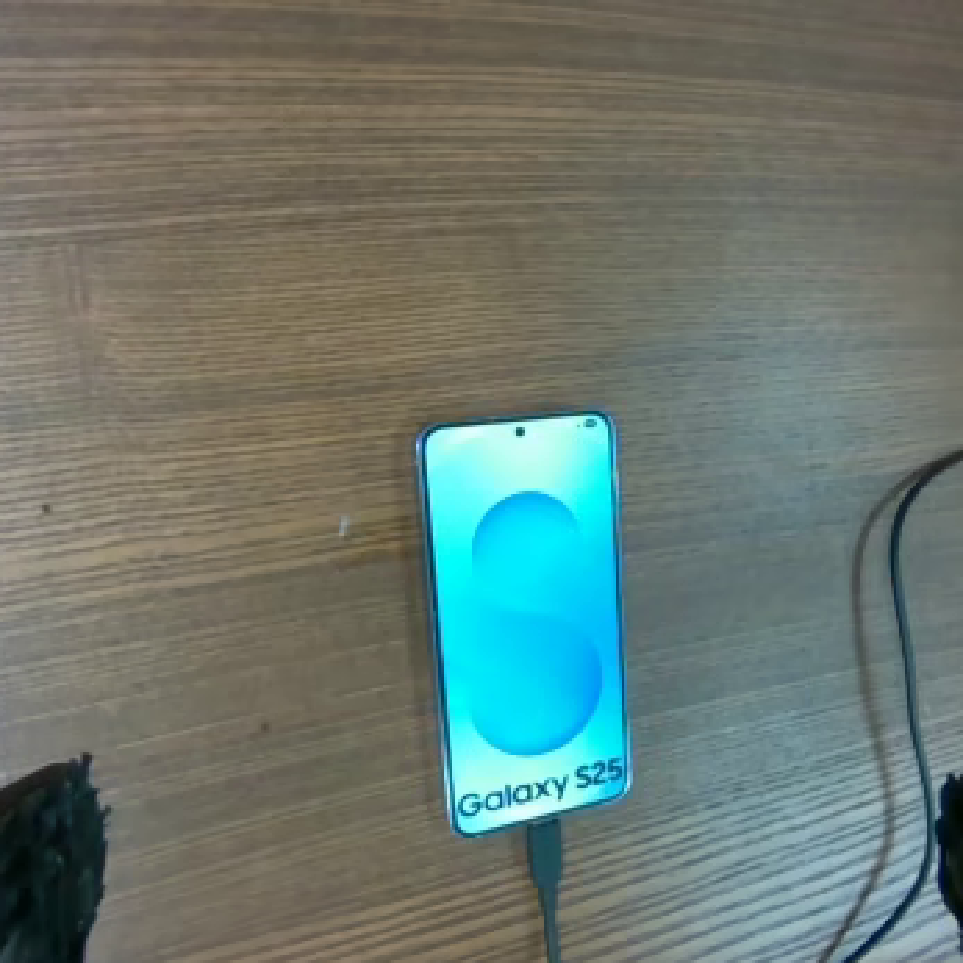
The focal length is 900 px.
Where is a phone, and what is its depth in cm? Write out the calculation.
Pixel: (517, 473)
Endpoints: (514, 420), (546, 816)
Span in pixels = √((546 - 514)² + (816 - 420)²) = 397 px
Real span ≈ 14.3 cm
Distance from the camera = focal length · real span / span in pixels = 900 · 14.3 / 397 = 32.4 cm
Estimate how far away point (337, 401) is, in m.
0.29
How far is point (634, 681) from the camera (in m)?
0.34
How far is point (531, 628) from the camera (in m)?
0.32
